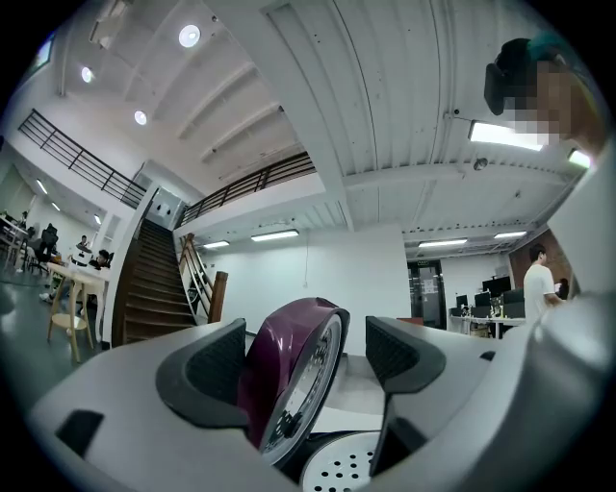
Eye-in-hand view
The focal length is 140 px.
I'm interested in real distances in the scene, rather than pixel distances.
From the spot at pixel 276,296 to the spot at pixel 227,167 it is 6.00 m.
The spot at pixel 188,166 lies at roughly 4.57 m from the camera.
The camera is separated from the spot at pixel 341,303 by 2.52 m.
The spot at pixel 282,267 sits 3.28 m from the camera.
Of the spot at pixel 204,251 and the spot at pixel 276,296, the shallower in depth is the spot at pixel 276,296.
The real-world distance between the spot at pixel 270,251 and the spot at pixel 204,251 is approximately 3.30 m.
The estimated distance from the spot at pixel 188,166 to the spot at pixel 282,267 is 5.98 m.
